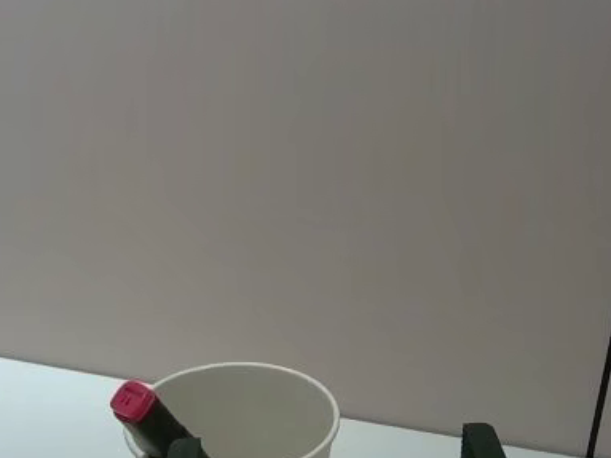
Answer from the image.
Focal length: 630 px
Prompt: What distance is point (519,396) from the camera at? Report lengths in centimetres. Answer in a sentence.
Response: Point (519,396) appears at a camera distance of 40.8 cm.

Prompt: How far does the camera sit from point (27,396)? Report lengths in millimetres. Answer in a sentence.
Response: Point (27,396) lies at roughly 468 mm from the camera.

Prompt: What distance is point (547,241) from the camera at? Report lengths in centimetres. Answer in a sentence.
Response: The camera sees point (547,241) at a depth of 37.2 cm.

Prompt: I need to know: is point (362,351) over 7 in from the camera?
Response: yes

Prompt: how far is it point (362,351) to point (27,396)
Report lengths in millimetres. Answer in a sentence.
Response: The actual distance between point (362,351) and point (27,396) is close to 255 mm.

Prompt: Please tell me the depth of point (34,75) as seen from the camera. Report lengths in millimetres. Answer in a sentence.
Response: In camera coordinates, point (34,75) has a depth of 443 mm.

